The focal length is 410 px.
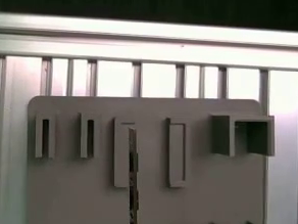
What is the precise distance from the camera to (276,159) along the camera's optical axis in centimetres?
38.3

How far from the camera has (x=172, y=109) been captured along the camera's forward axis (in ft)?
1.176

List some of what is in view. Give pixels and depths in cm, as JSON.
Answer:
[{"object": "flat grey plastic tray", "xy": [192, 212], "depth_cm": 36.2}]

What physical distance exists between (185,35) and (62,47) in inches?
4.34

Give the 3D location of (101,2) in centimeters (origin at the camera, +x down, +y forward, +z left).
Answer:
(-31.9, 115.9, 13.9)

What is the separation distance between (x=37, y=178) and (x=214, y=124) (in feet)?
0.523

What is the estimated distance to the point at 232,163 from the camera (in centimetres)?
37.0

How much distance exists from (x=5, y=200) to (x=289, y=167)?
0.255 m

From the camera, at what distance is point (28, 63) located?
33.9cm

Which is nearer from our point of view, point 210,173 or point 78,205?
point 78,205

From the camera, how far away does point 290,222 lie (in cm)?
38.5

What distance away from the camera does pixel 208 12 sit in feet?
4.000

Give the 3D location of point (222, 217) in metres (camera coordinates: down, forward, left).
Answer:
(0.092, 0.368, -0.064)

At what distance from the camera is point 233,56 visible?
377 mm

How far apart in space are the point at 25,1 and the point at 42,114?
90.2 centimetres

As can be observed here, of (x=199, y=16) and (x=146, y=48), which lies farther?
(x=199, y=16)

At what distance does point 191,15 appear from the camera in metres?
1.209

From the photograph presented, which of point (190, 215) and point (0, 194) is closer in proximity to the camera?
point (0, 194)
